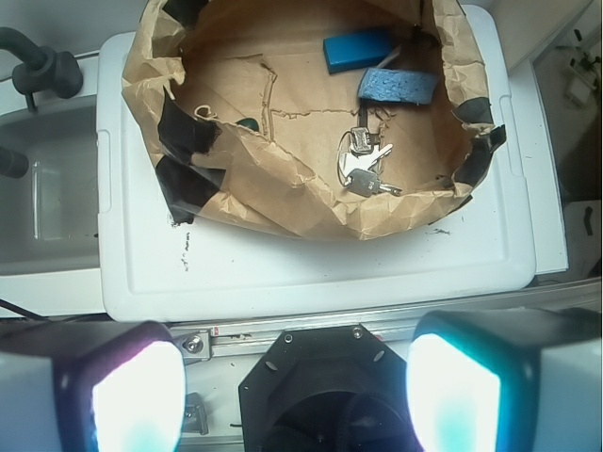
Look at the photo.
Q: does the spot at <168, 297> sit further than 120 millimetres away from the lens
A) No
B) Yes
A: B
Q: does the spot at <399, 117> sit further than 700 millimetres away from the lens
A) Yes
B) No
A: B
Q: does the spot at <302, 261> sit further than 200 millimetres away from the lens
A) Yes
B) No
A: A
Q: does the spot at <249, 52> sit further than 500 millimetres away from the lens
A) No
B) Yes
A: A
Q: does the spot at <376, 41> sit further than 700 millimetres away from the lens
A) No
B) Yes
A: A
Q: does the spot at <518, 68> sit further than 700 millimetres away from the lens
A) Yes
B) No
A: B
